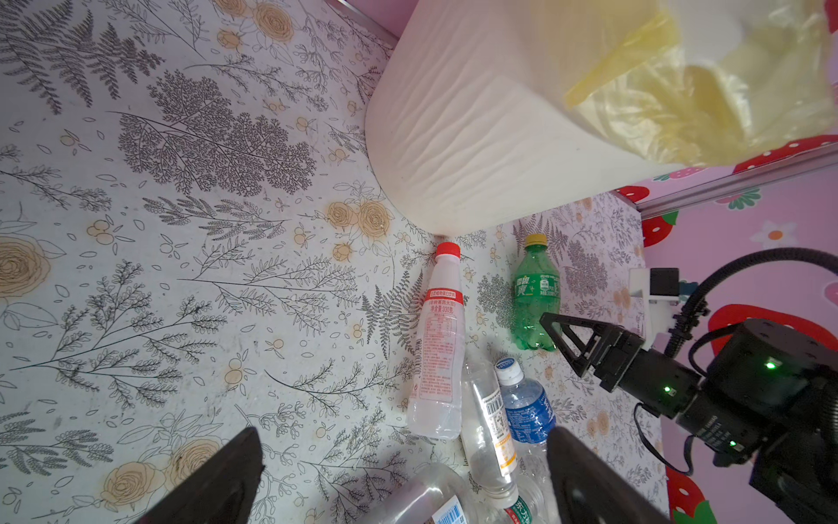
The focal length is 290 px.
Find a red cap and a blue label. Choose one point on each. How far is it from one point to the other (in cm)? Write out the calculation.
Red cap: pixel (446, 248), depth ≈ 36.4 cm
Blue label: pixel (534, 419), depth ≈ 35.5 cm
Difference in the image plane ≈ 22.1 cm
Depth difference = 36.4 - 35.5 = 0.9 cm
Total distance = √(difference in the image plane² + depth difference²) = √(22.1² + 0.9²) = 22.1 cm
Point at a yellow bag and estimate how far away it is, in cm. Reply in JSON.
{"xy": [708, 113], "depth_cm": 14.6}
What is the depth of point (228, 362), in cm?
25.2
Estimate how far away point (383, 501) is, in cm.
29.0
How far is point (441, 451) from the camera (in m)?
0.350
